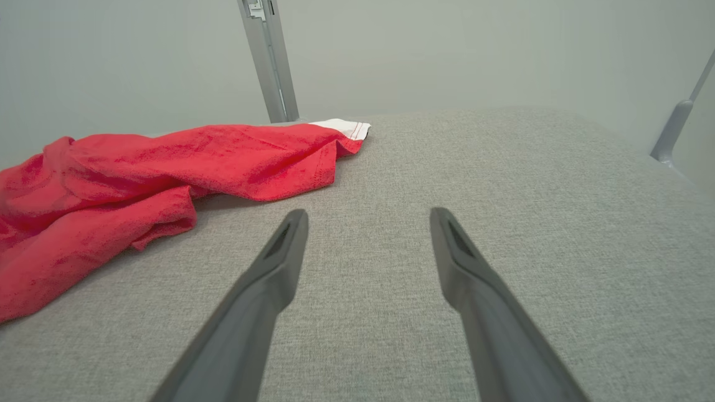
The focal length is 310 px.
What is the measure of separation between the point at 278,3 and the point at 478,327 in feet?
2.31

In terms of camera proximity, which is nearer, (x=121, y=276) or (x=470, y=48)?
(x=121, y=276)

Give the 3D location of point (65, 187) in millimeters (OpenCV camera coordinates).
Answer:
(-227, -10, 232)

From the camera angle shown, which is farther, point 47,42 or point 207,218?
point 47,42

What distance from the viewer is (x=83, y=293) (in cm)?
21.0

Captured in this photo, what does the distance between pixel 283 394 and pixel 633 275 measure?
227mm

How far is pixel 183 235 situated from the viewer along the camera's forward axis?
24.6 cm

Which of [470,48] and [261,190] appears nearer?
[261,190]

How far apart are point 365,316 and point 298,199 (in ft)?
0.41

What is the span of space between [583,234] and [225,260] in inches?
10.42

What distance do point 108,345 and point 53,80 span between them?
822mm

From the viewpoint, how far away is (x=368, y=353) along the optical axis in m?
0.17

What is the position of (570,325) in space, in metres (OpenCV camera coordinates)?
(0.122, 0.071, 0.175)

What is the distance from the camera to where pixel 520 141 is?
0.34m

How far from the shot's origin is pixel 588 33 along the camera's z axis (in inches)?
24.59

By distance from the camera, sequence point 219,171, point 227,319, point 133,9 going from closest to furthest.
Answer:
point 227,319, point 219,171, point 133,9

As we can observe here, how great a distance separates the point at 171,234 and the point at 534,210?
0.29 meters

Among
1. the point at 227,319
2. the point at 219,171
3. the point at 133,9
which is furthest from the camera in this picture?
the point at 133,9

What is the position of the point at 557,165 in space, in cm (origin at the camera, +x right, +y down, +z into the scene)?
(19.7, -3.5, 29.9)

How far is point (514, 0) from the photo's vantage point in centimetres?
59.3

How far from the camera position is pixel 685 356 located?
156 millimetres

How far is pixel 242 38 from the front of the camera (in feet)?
2.07

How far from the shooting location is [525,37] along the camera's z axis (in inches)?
24.96
